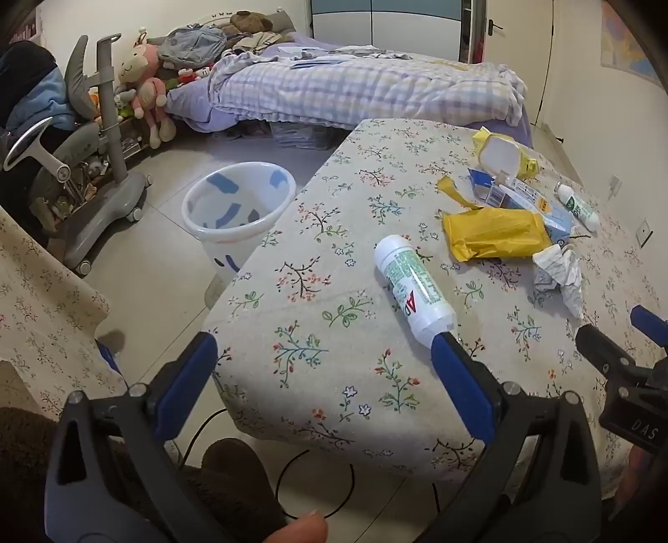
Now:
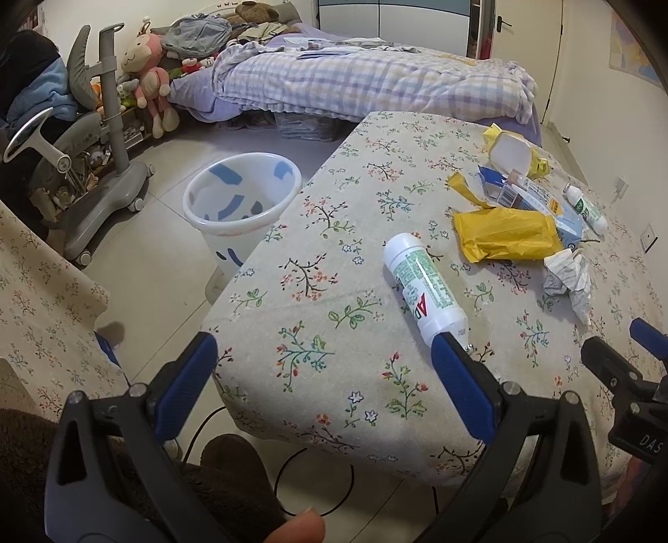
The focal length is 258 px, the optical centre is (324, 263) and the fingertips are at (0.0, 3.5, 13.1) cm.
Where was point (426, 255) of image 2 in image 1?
[415, 255]
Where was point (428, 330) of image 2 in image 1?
[418, 325]
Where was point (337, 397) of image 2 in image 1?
[332, 392]
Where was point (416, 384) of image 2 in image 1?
[407, 378]
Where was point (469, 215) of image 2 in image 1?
[458, 217]
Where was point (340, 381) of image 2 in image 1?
[334, 377]
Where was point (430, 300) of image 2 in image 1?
[419, 297]
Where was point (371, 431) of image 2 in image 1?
[366, 424]
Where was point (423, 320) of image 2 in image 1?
[413, 316]
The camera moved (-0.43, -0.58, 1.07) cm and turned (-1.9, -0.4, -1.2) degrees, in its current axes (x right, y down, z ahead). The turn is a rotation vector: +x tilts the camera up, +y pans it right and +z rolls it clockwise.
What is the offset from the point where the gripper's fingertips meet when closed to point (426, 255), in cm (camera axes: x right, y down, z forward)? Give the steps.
Match in image 1: (415, 255)
Lens distortion: small
Without the rotation = (415, 255) rotated by (1.9, 0.4, 1.2) degrees = (417, 248)
Disparity in x = 417 − 426 = -9 px, too small to triangulate
Depth by eye ≈ 19.8 cm
Right of the camera ≈ 8.4 cm
Down from the camera ≈ -0.7 cm
From the fingertips = (right, down, depth) − fingertips = (8.4, -0.7, 19.8) − (0.0, 3.5, 13.1) = (8.4, -4.2, 6.7) cm
Would the fingertips close on that exact spot? no
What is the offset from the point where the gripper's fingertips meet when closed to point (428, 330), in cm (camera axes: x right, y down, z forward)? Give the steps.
Match in image 1: (418, 325)
Lens distortion: small
Without the rotation = (418, 325) rotated by (1.9, 0.4, 1.2) degrees = (418, 318)
Disparity in y = 318 − 330 = -12 px
Pixels from centre = 318 − 263 = 55 px
Depth = (focal length × move down − pixels from centre × move ahead) / disparity = (258 × (-0.58) − 55 × 1.07) / (-12) = (-149.64 − 58.85) / (-12) = -208.49 / (-12) = 17.4 cm
Right of the camera ≈ 7.7 cm
Down from the camera ≈ 4.9 cm
From the fingertips = (right, down, depth) − fingertips = (7.7, 4.9, 17.4) − (0.0, 3.5, 13.1) = (7.7, 1.4, 4.3) cm
Would the fingertips close on that exact spot? no
